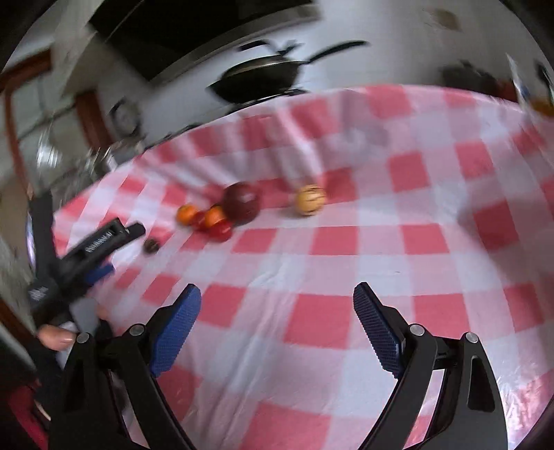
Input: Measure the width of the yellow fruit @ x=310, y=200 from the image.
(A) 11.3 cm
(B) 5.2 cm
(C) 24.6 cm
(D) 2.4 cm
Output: B
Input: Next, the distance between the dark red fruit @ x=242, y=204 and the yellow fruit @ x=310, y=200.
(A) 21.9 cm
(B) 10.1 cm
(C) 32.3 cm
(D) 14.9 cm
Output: B
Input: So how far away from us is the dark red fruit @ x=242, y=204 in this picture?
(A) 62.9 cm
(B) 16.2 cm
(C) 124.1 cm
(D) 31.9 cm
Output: D
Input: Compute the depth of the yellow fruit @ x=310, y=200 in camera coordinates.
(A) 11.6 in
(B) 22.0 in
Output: A
